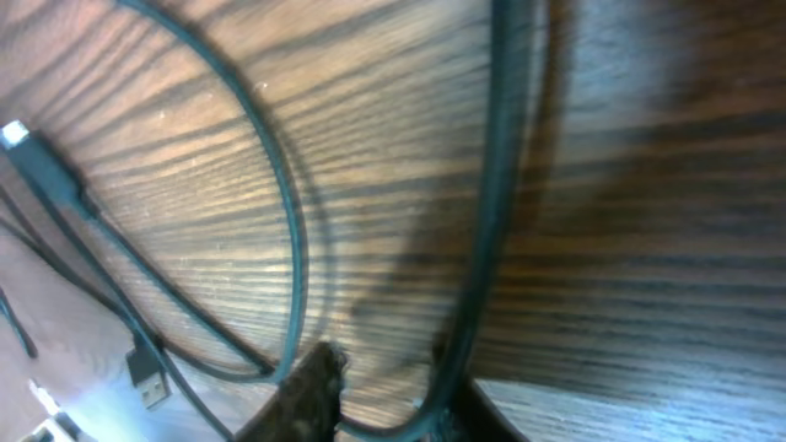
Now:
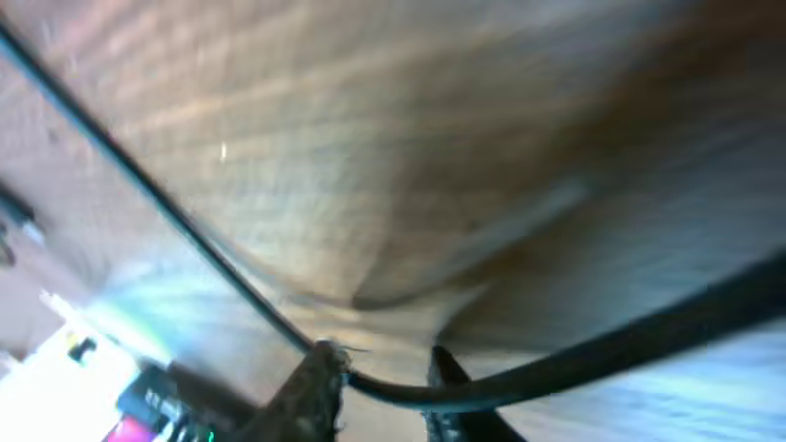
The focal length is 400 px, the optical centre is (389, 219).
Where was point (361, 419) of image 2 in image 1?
out of view
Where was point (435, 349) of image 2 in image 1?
on the gripper
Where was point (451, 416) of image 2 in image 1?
on the gripper
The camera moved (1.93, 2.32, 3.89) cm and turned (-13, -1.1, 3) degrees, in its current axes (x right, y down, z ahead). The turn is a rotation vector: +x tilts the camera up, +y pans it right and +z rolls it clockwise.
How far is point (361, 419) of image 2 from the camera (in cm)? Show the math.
Match in image 1: out of view, so can't triangulate
Depth ≈ 18.4 cm
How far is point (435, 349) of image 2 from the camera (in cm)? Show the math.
Match in image 1: it moves with the camera, so can't triangulate
Depth ≈ 8.8 cm
